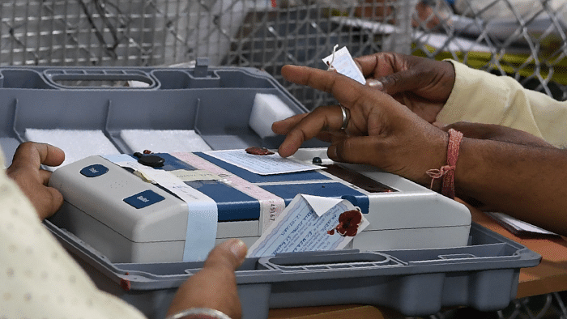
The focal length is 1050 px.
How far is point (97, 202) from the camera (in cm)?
90.3
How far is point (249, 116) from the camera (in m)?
1.335
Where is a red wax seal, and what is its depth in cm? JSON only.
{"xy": [347, 223], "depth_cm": 93.0}
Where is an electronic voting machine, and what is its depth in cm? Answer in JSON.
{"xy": [237, 203], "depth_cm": 89.4}
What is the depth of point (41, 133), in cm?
117.8
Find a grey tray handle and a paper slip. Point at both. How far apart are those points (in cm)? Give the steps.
Grey tray handle: pixel (328, 260), depth ≈ 89.3 cm
Paper slip: pixel (311, 227), depth ≈ 92.0 cm
Difference across the image ≈ 3.0 cm
Depth difference = 92.0 - 89.3 = 2.7 cm
Distance = √(difference across the image² + depth difference²) = √(3.0² + 2.7²) = 4.0 cm
